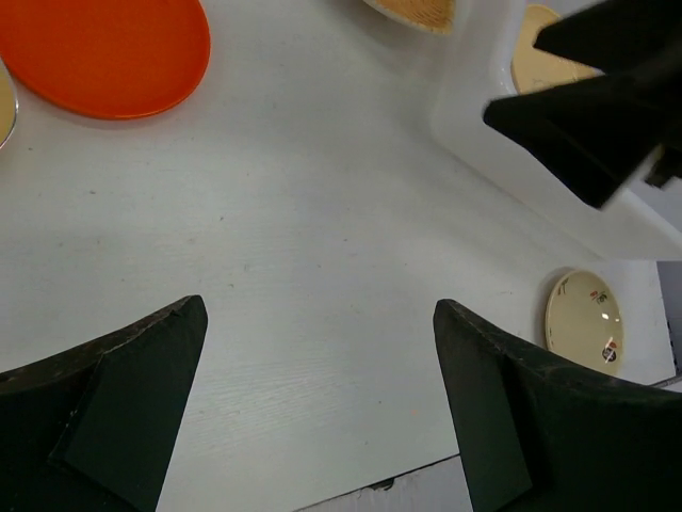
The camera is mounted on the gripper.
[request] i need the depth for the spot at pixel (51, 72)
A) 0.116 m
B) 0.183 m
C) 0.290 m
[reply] C)
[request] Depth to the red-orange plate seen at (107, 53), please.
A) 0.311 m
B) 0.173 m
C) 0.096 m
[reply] A)
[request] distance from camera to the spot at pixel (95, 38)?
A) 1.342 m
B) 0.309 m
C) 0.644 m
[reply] B)
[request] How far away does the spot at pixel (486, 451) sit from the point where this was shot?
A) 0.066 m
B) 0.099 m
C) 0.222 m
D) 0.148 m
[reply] B)
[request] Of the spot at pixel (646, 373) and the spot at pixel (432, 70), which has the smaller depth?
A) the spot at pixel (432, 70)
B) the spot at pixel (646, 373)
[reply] A)
